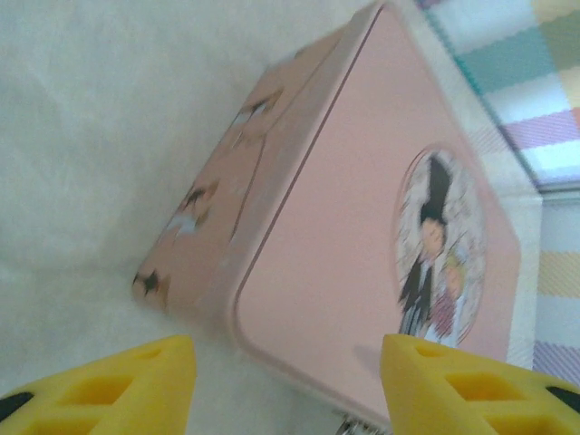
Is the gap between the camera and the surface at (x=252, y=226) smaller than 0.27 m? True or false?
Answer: true
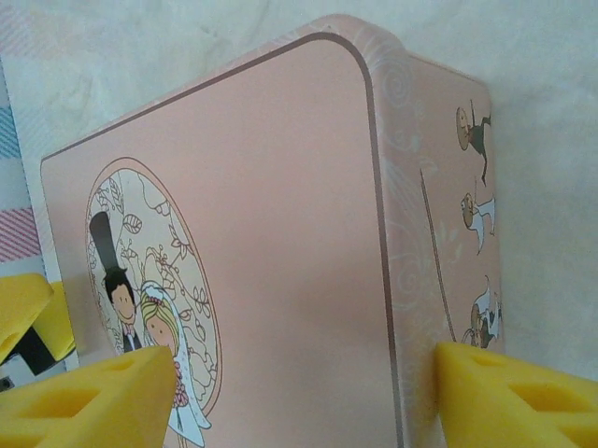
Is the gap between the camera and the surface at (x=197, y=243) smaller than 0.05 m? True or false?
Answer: false
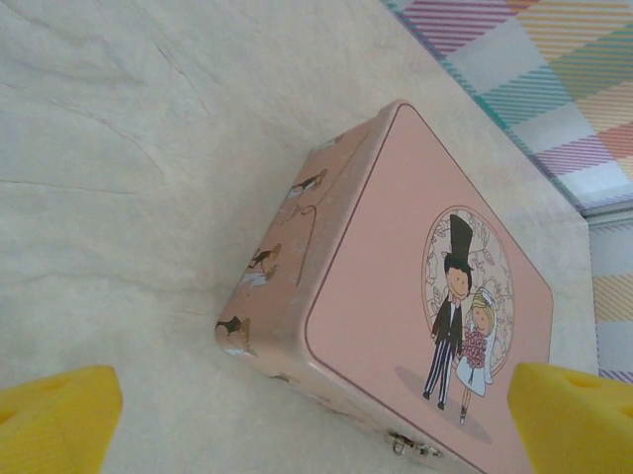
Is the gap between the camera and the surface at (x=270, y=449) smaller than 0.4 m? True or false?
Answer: true
